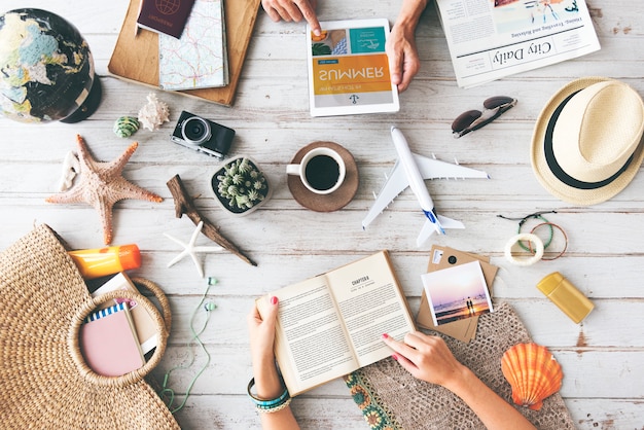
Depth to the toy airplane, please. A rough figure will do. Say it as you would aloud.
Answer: One hundred fourteen centimetres
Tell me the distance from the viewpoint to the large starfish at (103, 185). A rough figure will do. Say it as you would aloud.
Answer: One hundred fifteen centimetres
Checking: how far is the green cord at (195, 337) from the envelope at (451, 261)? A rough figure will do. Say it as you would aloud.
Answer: Fifty-one centimetres
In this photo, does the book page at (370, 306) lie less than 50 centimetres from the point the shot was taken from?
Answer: No
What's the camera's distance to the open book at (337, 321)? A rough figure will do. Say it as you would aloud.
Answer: One hundred fourteen centimetres
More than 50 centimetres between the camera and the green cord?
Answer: Yes
